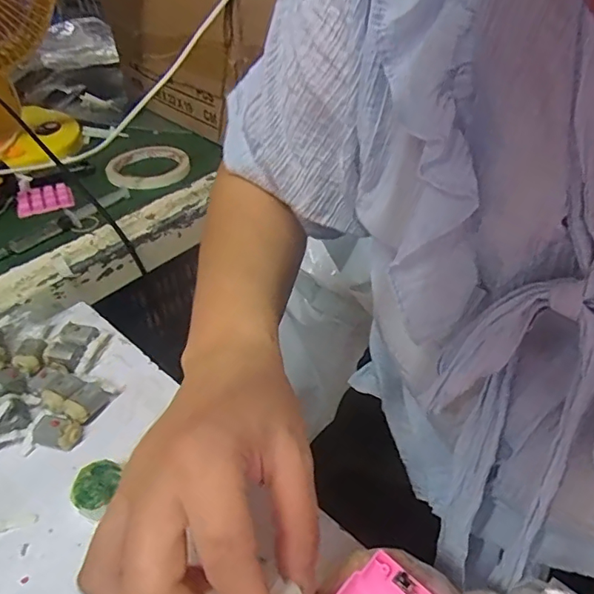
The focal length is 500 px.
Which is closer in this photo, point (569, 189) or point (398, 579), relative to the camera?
point (569, 189)

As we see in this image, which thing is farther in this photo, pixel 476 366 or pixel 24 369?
pixel 24 369

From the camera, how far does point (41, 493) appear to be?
318 millimetres

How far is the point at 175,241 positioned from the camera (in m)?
0.548

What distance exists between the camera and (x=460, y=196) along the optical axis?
0.204 metres

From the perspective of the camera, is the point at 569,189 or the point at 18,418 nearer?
the point at 569,189

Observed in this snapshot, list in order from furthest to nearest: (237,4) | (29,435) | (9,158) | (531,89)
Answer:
(9,158), (237,4), (29,435), (531,89)

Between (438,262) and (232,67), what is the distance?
45.7 centimetres

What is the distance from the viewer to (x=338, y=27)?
26.4 centimetres

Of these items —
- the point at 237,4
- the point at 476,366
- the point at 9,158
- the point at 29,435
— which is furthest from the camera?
the point at 9,158

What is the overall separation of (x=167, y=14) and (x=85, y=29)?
0.417m

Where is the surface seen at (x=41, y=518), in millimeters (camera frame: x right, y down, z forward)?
(-157, 136, 303)

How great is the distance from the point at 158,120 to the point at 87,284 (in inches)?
13.05

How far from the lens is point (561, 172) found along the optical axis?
18.4 centimetres

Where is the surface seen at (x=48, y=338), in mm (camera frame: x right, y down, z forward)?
(-208, 35, 420)

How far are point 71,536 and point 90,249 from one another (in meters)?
0.281

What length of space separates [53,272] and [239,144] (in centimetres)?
22.4

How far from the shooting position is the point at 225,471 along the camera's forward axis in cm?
18.9

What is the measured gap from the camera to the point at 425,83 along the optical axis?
211 mm

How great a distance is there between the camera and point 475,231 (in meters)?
0.222

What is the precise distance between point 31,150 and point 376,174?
1.791 feet

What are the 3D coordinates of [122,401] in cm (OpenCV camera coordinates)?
(-12.9, 7.8, 36.8)

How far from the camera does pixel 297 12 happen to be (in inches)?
11.08
